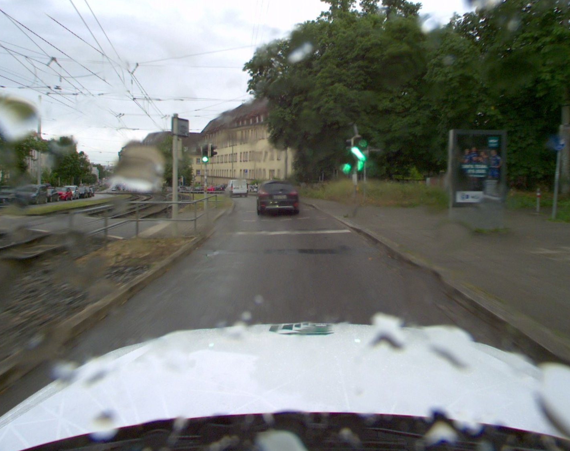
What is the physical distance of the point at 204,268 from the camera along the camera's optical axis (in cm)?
694

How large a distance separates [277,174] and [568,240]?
2369 inches

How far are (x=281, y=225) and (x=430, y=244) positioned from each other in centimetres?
583

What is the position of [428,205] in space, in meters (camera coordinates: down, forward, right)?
(-0.95, 18.17, 6.83)

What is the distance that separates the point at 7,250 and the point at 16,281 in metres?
3.97

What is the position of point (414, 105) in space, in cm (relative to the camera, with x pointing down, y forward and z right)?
(-1100, 3459, 1212)

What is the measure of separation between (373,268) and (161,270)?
11.4ft

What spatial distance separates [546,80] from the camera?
1845 cm

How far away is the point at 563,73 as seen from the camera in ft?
59.1

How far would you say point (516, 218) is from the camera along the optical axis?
517 inches

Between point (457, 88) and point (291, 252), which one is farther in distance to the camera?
point (457, 88)

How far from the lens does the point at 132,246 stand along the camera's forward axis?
331 inches

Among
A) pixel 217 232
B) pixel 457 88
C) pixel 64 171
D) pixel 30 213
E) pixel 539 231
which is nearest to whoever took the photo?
pixel 539 231

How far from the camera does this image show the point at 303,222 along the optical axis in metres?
13.9

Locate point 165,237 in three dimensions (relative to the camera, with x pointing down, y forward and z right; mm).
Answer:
(250, 9789, -2949)

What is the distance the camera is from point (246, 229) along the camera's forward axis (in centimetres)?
1197

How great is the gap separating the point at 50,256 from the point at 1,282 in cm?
203

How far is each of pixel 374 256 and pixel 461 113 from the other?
1987 centimetres

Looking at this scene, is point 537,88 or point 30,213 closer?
point 30,213

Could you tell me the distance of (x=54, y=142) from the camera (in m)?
54.3

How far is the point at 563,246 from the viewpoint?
7.37 m

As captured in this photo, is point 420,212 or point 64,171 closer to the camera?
point 420,212

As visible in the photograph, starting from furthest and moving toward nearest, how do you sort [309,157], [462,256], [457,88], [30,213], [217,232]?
[309,157], [457,88], [30,213], [217,232], [462,256]
